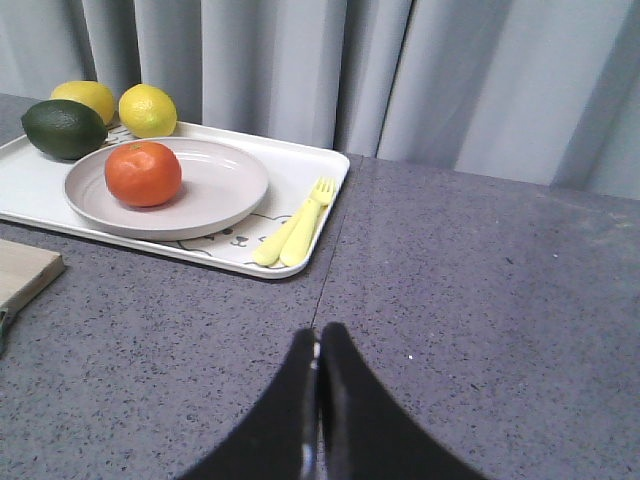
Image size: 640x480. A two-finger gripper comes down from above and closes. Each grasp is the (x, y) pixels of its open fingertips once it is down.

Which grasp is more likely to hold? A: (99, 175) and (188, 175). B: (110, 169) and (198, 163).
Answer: A

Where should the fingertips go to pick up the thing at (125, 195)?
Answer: [[98, 174], [185, 187]]

